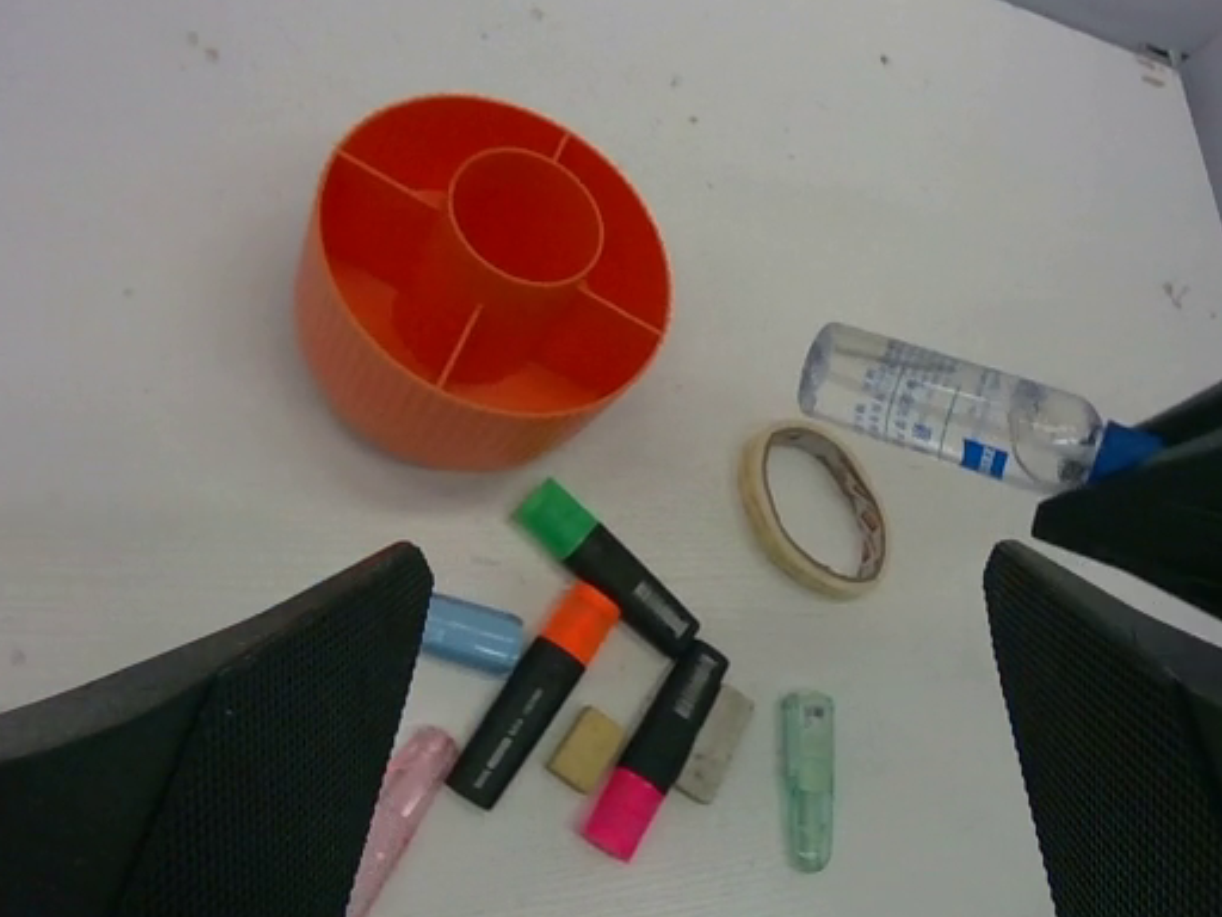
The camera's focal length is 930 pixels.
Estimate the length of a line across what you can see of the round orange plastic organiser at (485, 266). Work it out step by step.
Actual size: about 15.8 cm
Edge pixels: (440, 466), (528, 114)
Size in pixels = sqrt((528 - 440)^2 + (466 - 114)^2) = 363 px
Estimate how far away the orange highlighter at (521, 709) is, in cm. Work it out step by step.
Actual size: about 10.4 cm
Edge pixels: (464, 797), (600, 592)
Size in pixels = sqrt((600 - 464)^2 + (797 - 592)^2) = 246 px
Depth = focal length * actual size / size in pixels = 930 * 10.4 / 246 = 39.3 cm
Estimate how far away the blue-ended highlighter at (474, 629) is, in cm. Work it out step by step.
Actual size: about 2.6 cm
Edge pixels: (465, 665), (481, 605)
Size in pixels = sqrt((481 - 465)^2 + (665 - 605)^2) = 62 px
Depth = focal length * actual size / size in pixels = 930 * 2.6 / 62 = 39.0 cm
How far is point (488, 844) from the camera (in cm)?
39.2
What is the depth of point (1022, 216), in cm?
70.3
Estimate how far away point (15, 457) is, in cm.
35.5
